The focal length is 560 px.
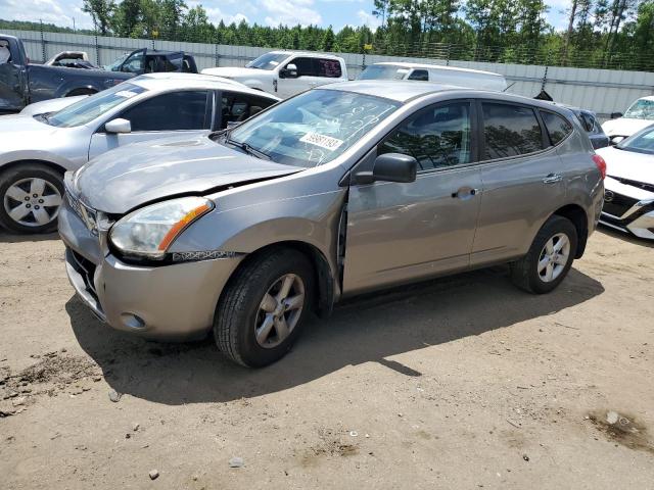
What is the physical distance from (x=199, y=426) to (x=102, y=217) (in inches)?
51.0

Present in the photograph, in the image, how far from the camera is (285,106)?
14.9ft

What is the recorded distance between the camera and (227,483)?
256 centimetres

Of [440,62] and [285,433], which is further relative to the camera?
[440,62]

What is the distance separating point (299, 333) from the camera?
145 inches

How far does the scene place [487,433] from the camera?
124 inches

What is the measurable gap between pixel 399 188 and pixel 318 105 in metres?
1.01

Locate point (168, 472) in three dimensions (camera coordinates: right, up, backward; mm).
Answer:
(-730, -1044, -2592)

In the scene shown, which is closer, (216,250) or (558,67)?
(216,250)

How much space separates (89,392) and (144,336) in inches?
16.8

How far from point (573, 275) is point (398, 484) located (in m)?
4.10

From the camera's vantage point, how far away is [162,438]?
2.81 metres

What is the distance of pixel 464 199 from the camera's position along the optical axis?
4145 mm

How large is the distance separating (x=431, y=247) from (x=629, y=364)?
66.8 inches

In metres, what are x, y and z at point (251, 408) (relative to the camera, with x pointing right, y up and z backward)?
(-0.41, -0.91, -3.12)

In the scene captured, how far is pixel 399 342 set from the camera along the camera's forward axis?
404 centimetres

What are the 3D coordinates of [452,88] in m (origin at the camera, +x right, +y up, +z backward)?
(0.97, 1.21, -4.36)

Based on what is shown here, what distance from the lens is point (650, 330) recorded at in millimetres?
4762

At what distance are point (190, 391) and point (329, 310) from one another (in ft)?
3.30

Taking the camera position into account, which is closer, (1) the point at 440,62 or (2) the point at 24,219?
(2) the point at 24,219

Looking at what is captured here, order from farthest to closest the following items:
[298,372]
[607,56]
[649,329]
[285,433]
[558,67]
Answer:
[607,56] > [558,67] > [649,329] > [298,372] > [285,433]

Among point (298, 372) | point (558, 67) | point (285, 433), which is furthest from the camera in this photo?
point (558, 67)

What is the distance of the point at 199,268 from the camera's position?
3029mm
